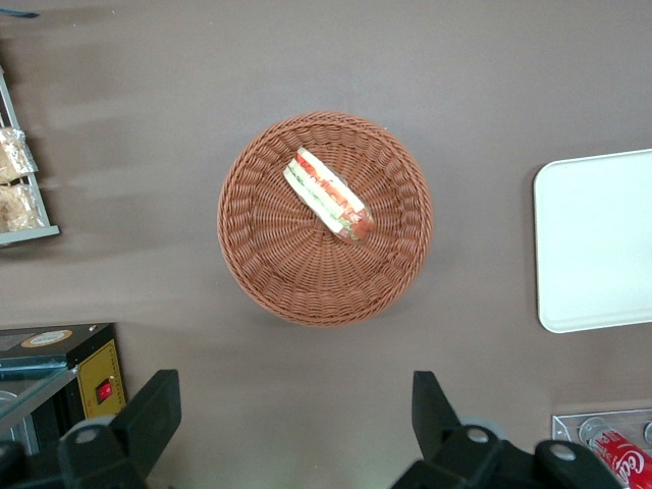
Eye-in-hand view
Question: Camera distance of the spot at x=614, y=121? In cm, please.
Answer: 56.8 centimetres.

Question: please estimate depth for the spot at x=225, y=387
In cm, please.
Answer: 63.9 centimetres.

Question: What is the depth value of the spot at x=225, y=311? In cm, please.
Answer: 61.7 centimetres.

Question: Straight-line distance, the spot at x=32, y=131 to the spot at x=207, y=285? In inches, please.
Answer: 13.2 inches.

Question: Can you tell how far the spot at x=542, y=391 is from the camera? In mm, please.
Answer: 641 millimetres.

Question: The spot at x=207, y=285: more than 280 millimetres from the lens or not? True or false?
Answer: True.

